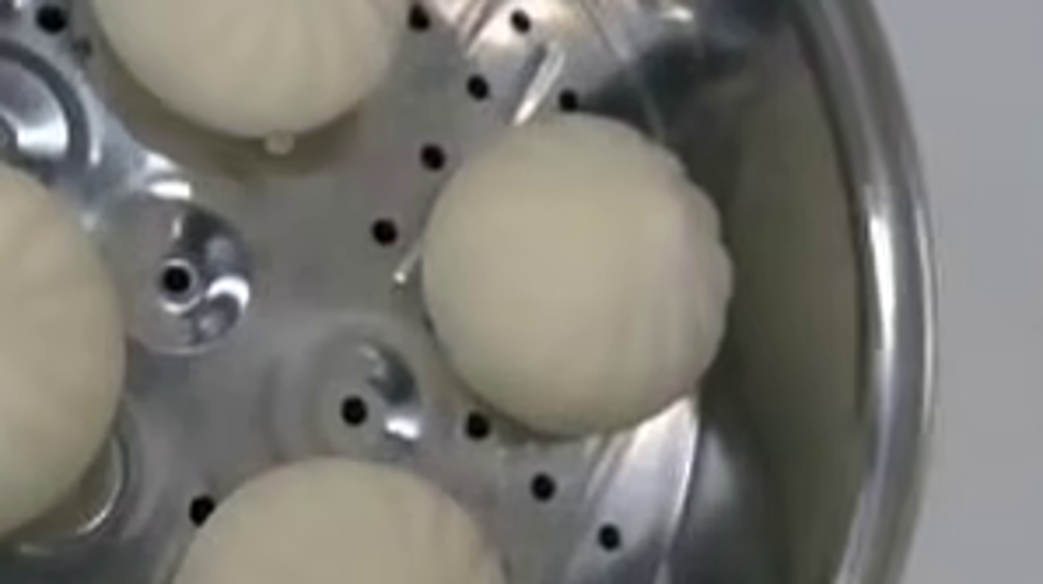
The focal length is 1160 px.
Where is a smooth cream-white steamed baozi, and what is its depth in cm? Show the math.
Position in the image: (572, 250)
Endpoints: (466, 166), (689, 389)
Size in pixels = sqrt((689 - 466)^2 + (389 - 166)^2) = 315 px
Physical size ≈ 7.0 cm
Distance = focal length * physical size / size in pixels = 1160 * 7.0 / 315 = 25.8 cm
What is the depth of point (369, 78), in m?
0.247
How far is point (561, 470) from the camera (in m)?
0.277
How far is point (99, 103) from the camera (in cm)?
26.1
